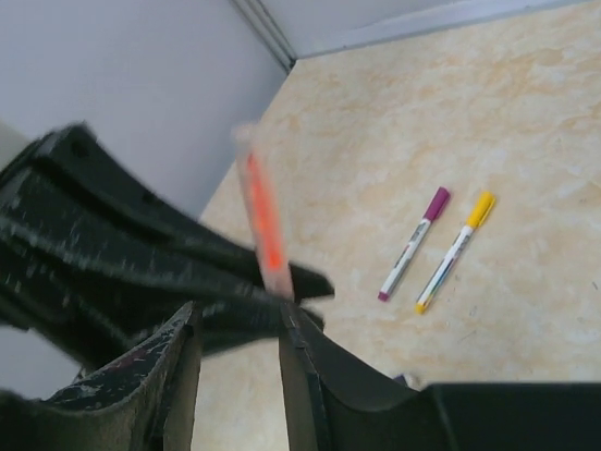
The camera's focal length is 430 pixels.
- Would an arrow drawn from the gripper pointing toward the yellow-capped pen @ (486, 202) aim to the left or right?
- Right.
- If air were blown at the yellow-capped pen @ (486, 202) from the photo's middle outward, which way would the yellow-capped pen @ (486, 202) be pushed, right or left?
- Right.
- If the photo were rotated a quarter turn counterclockwise, would the purple-capped pen @ (440, 200) end up nearer the top or bottom?
- Top.
